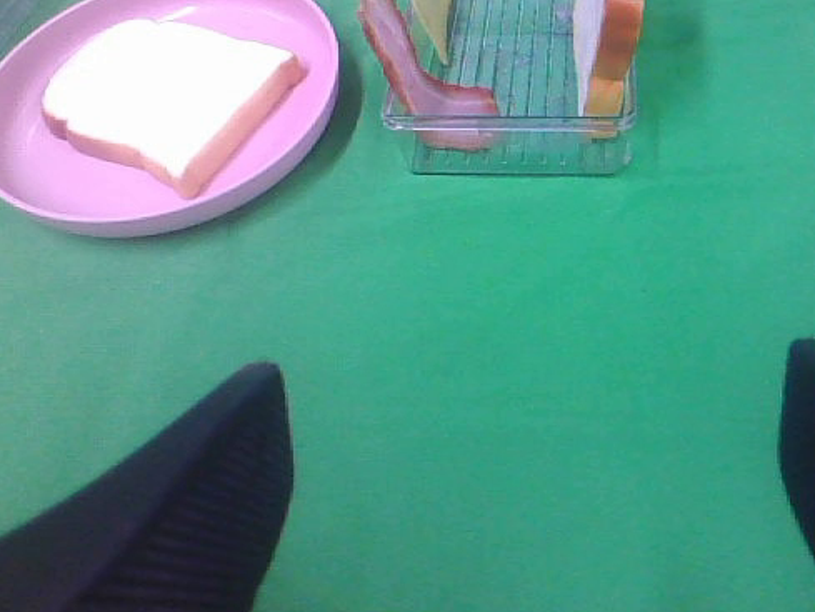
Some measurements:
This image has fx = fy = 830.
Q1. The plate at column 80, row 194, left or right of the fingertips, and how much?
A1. Left: 0.239 m.

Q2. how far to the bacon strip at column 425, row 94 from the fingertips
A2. 0.366 m.

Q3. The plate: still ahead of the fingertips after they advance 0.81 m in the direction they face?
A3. No.

